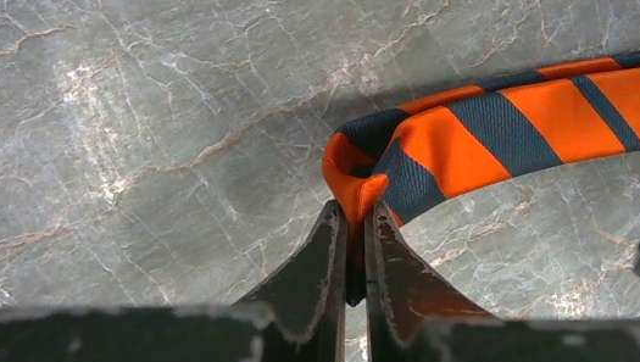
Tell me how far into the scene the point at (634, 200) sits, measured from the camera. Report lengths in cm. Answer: 22.4
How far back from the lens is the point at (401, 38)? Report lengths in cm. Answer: 18.3
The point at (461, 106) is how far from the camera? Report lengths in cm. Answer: 18.0
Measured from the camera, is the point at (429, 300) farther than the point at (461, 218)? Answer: nope
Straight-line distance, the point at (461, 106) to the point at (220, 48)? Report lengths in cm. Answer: 8.4
